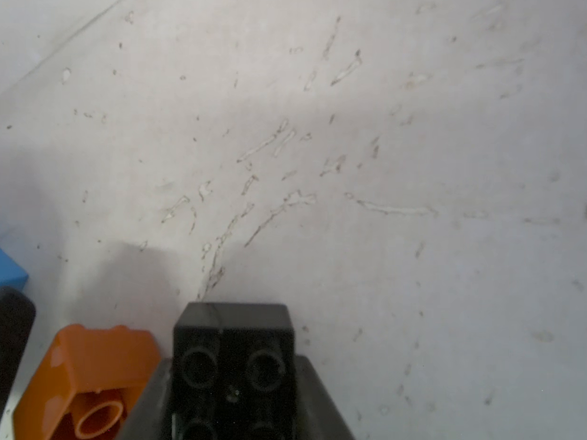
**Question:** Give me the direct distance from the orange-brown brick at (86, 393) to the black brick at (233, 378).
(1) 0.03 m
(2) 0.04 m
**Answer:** 2

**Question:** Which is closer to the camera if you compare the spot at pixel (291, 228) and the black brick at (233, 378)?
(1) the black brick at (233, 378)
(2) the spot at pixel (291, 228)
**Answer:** 1

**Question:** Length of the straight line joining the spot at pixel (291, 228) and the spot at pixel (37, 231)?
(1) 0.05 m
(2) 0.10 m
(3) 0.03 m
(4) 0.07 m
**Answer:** 2

